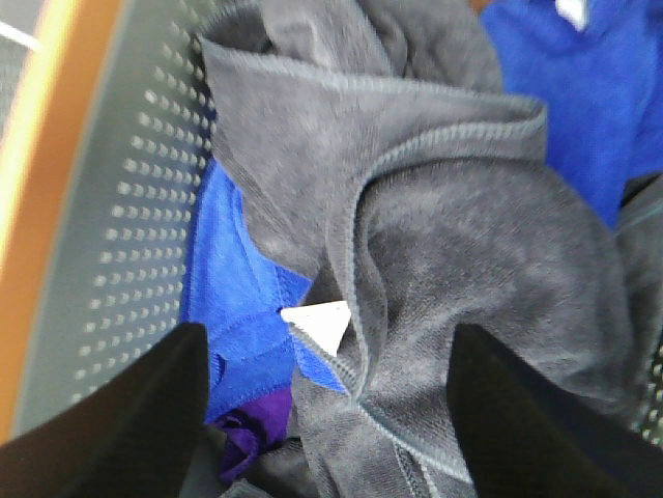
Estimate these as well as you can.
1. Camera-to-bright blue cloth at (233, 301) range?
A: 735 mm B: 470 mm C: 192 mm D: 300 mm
D
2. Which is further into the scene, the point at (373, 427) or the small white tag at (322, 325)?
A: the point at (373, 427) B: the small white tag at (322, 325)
A
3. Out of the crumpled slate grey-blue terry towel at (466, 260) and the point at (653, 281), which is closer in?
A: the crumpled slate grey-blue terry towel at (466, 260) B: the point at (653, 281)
A
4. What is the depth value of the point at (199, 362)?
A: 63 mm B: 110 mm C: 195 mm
B
